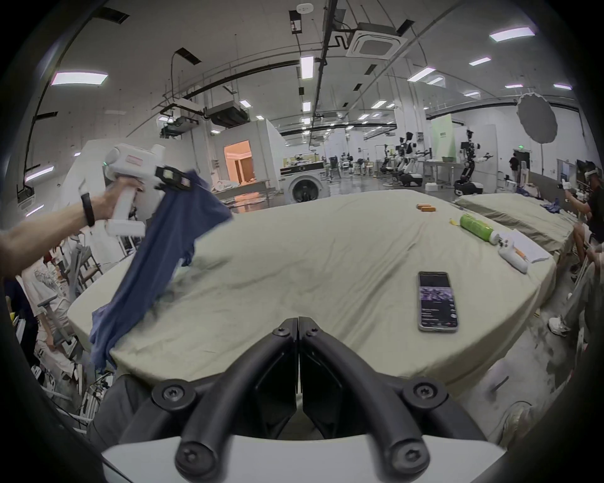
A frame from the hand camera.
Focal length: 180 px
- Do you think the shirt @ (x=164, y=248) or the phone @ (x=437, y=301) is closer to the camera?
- the phone
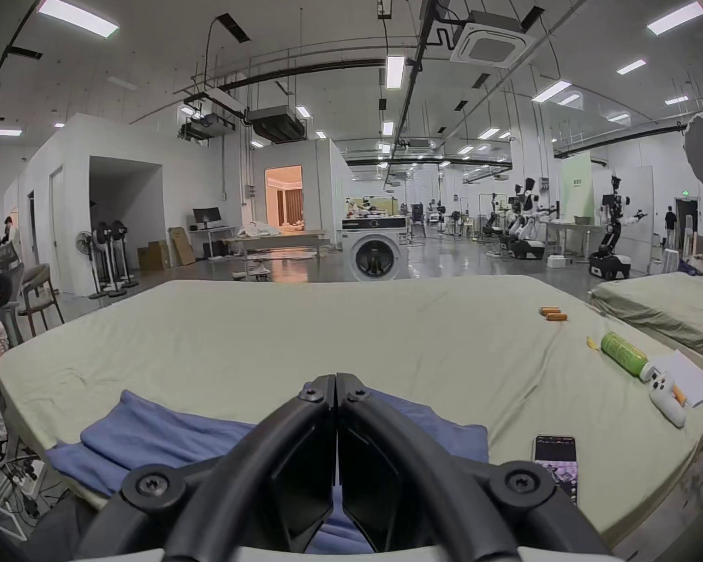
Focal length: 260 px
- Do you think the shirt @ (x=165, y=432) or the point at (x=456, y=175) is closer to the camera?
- the shirt @ (x=165, y=432)
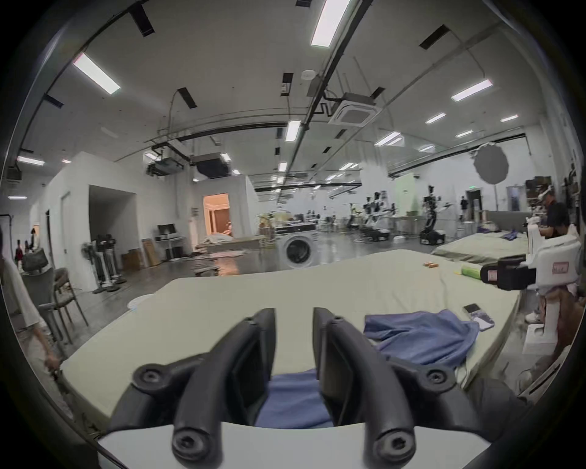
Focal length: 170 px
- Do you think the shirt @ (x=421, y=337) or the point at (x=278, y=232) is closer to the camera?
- the shirt @ (x=421, y=337)
